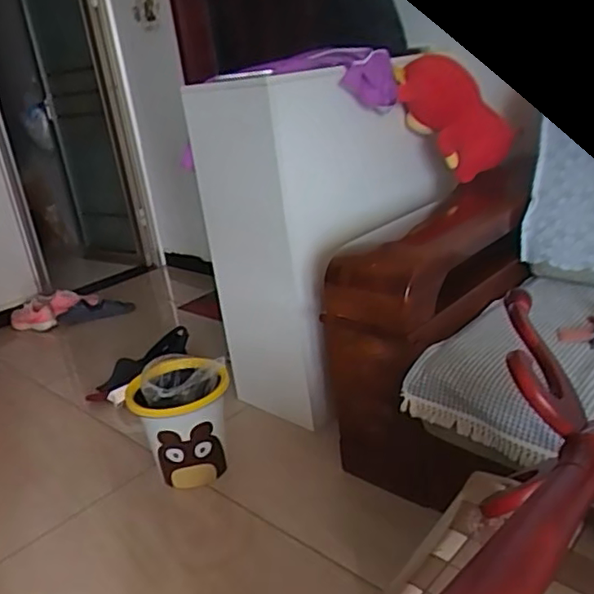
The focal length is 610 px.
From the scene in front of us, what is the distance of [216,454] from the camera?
4.987ft

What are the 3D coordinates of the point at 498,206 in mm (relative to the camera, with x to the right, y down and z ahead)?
(470, -211, 1415)

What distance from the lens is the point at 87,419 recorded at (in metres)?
1.977

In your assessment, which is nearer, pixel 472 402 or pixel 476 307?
pixel 472 402

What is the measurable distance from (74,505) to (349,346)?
0.867 m

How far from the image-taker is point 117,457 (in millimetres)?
1778

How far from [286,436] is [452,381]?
2.056 ft

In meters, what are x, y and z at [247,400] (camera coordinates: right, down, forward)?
(-0.156, 0.327, 1.917)

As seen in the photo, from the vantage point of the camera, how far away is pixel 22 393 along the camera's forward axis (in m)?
2.147

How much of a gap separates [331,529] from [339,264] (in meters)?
0.635

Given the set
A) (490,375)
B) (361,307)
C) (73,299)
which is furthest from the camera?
(73,299)

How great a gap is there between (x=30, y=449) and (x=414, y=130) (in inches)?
61.61

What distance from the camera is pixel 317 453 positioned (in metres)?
1.569

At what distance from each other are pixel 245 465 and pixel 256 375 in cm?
38.9

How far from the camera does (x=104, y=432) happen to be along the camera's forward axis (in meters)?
1.908

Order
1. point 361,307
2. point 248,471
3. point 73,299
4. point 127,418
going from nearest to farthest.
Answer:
point 361,307 → point 248,471 → point 127,418 → point 73,299

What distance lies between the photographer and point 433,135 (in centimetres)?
159.8

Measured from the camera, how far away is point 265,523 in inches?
58.33

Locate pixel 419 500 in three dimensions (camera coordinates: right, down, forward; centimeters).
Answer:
(26.7, 44.3, 131.8)

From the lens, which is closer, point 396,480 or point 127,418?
point 396,480

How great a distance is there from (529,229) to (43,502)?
1.466m

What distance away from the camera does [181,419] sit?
146.2 centimetres

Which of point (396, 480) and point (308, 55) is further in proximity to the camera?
point (308, 55)
